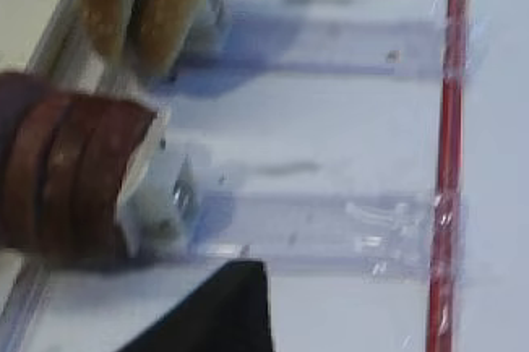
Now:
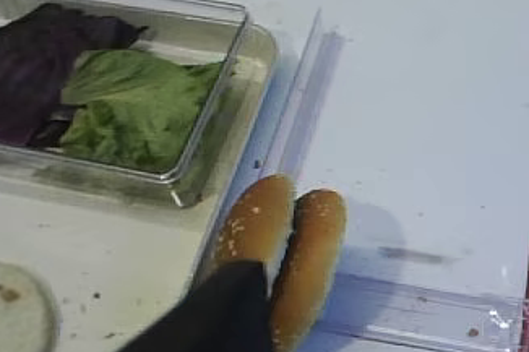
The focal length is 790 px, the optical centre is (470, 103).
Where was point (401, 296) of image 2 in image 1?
[309, 33]
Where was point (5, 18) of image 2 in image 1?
out of view
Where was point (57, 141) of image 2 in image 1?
out of view
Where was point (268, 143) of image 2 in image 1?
out of view
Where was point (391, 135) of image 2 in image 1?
out of view
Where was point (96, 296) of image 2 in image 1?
out of view
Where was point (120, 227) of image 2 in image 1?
out of view
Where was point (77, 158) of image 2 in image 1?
out of view
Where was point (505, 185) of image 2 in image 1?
out of view
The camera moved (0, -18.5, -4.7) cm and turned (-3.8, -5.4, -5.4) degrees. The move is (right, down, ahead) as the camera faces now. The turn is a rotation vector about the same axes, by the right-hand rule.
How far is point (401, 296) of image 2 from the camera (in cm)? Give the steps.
Same point in image 1: (309, 33)
Lens distortion: small
Corrected for the turn = (309, 33) rotated by (3.8, 5.4, 5.4) degrees = (394, -30)
Disparity in y = -30 - 296 = -326 px
Pixels from centre = -30 - 103 = -133 px
Depth = (focal length * move down - pixels from centre * move ahead) / disparity = (790 * (-18.5) - (-133) * (-4.7)) / (-326) = (-14615 - 625.1) / (-326) = -15240.1 / (-326) = 46.7 cm
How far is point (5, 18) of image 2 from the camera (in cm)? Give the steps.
Same point in image 1: out of view, so can't triangulate
Estimated depth ≈ 58.1 cm
